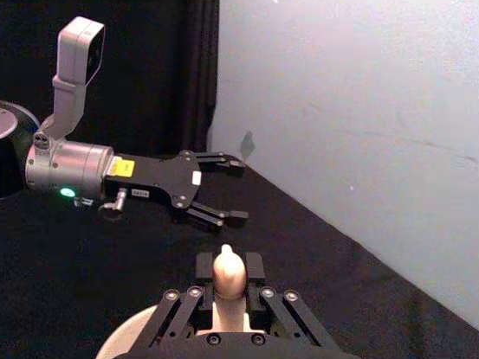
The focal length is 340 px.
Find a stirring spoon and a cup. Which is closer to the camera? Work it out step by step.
Stirring spoon: at (229, 272), depth ~ 14.6 cm
Cup: at (112, 346), depth ~ 22.8 cm
Depths: 14.6 < 22.8
Closer: stirring spoon
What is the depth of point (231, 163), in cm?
39.4
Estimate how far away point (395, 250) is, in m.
0.469
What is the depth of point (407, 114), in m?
0.442
